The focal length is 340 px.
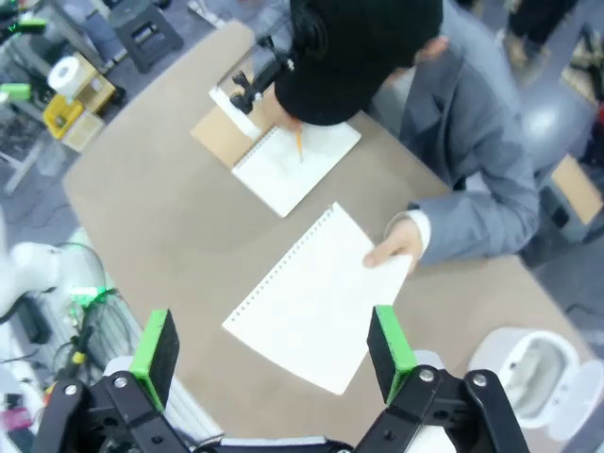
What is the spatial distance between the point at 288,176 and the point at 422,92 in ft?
0.903

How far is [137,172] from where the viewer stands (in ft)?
2.191

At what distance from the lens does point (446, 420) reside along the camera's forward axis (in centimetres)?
8.8

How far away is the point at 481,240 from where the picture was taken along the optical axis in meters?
0.468

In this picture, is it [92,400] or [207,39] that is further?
[207,39]

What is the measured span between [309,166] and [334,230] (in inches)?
8.80

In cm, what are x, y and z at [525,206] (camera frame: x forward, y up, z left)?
(48.3, 4.6, -36.8)

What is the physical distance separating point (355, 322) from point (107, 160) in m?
0.654

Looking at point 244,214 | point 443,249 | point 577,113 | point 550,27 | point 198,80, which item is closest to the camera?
point 443,249

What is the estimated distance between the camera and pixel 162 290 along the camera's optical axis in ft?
1.995

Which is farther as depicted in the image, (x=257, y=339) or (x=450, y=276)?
(x=450, y=276)

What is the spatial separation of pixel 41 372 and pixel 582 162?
2.096m

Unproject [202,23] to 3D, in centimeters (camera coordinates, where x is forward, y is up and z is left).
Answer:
(183.0, 134.1, 63.5)

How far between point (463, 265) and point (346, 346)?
28.4 centimetres

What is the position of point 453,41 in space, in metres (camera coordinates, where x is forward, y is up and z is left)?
(0.412, 0.281, -0.221)

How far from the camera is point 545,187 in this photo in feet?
3.200

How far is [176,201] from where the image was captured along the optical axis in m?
0.638

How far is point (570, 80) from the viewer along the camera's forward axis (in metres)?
1.439

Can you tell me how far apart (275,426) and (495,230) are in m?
0.485

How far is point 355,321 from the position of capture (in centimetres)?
38.2

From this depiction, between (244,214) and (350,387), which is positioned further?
(244,214)

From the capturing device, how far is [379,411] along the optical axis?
0.505 metres

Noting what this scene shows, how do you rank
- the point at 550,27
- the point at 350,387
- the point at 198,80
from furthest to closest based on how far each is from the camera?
the point at 550,27, the point at 198,80, the point at 350,387
